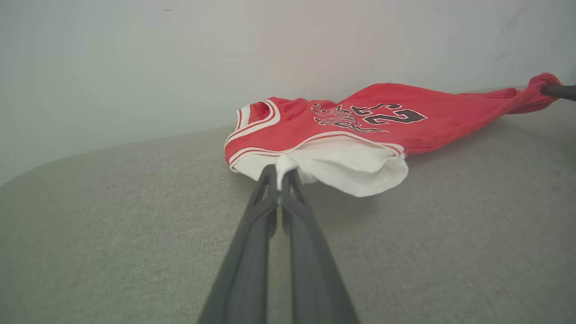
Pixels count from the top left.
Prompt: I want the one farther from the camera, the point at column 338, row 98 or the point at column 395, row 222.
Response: the point at column 338, row 98

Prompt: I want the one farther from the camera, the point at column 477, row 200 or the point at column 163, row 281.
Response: the point at column 477, row 200

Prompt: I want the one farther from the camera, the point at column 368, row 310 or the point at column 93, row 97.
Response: the point at column 93, row 97

